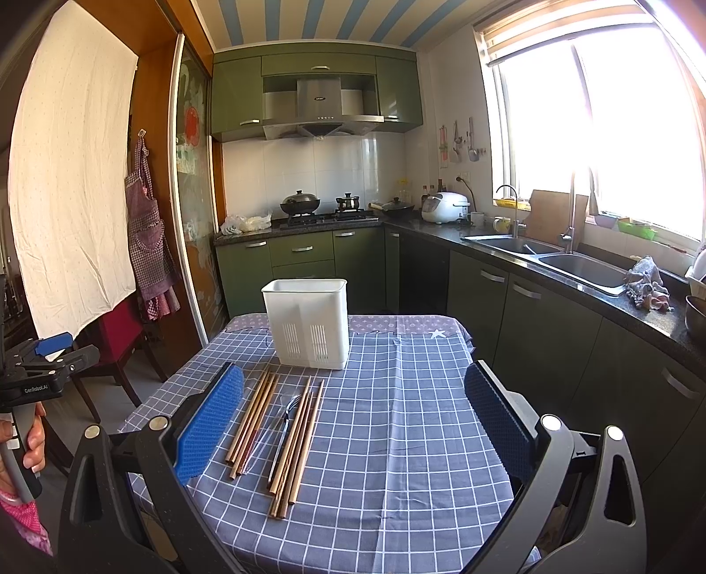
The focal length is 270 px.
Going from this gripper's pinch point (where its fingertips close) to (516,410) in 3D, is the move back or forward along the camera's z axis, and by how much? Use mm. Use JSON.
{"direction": "back", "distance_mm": 59}

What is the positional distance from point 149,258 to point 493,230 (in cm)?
194.4

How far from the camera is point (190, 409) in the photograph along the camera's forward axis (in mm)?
74

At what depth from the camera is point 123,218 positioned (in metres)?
1.01

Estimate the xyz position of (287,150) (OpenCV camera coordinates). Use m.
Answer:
(-0.570, -1.261, 2.154)

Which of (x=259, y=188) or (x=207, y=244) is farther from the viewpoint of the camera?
(x=259, y=188)

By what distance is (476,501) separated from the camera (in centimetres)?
21.5

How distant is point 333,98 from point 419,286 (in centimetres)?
165.9

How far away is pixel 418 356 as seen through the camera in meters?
0.51

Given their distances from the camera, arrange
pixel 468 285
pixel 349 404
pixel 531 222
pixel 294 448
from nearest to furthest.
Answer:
pixel 294 448 < pixel 349 404 < pixel 468 285 < pixel 531 222

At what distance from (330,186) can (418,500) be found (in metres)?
2.44

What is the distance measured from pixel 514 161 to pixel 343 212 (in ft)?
4.55

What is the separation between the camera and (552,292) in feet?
2.13

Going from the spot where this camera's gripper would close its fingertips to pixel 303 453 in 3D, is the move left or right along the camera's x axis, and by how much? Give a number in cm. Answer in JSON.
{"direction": "left", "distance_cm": 6.4}

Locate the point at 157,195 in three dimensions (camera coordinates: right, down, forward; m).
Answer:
(-1.021, -0.506, 1.106)

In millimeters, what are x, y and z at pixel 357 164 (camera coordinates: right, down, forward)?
(60, -1181, 2340)

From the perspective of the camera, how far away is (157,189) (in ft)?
3.59

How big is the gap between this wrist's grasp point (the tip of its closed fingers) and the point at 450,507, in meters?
0.25

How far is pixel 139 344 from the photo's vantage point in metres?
1.27

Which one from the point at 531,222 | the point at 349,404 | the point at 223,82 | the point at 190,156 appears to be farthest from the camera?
the point at 223,82

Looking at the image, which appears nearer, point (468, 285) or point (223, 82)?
point (468, 285)

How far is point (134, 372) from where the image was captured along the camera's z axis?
1.51 metres

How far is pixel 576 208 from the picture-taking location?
2.777ft

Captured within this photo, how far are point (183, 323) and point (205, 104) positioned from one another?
165.9cm

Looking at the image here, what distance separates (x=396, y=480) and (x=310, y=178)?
2.41 m

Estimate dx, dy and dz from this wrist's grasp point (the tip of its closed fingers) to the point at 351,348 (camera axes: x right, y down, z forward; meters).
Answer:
(-0.001, 0.082, 0.432)

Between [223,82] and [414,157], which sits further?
[414,157]
